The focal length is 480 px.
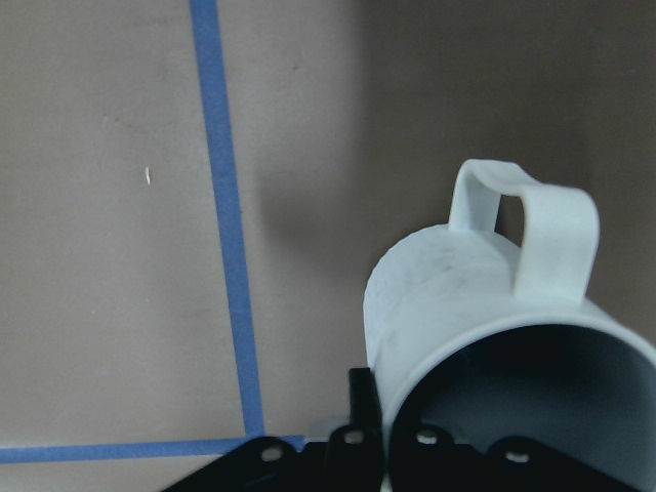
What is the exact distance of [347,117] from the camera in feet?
0.633

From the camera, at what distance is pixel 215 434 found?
0.809 feet

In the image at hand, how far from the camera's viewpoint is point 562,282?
12.5 cm

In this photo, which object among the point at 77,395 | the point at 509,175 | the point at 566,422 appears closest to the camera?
the point at 566,422

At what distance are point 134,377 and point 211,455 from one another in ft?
0.196

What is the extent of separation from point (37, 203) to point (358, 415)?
0.163 metres

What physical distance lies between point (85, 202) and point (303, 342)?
11.5 cm

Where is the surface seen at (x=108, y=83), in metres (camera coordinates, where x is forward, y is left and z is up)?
(0.185, 0.087, 0.064)

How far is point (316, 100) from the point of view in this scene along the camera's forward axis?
190mm

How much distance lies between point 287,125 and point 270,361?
113 mm

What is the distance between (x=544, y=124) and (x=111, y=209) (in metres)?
0.185

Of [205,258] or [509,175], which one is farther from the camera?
[205,258]

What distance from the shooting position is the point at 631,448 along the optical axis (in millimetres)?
142

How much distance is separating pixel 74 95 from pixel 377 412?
16.4 cm

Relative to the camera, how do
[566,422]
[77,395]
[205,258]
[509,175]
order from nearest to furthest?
[566,422] → [509,175] → [205,258] → [77,395]

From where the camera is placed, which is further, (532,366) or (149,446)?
(149,446)

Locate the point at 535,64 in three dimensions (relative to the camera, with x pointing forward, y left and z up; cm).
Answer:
(18.8, -8.1, 7.3)

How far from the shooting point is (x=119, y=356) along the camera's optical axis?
22.8cm

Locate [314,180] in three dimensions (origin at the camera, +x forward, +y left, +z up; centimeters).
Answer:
(20.2, 0.7, 2.8)

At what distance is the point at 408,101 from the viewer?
0.192m

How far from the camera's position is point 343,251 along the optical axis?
21.4 centimetres

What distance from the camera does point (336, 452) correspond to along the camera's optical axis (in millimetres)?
110

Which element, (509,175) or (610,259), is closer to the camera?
(509,175)
